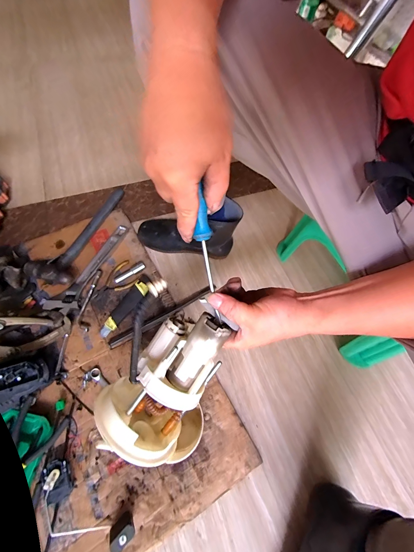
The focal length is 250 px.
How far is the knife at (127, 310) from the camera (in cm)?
57.9
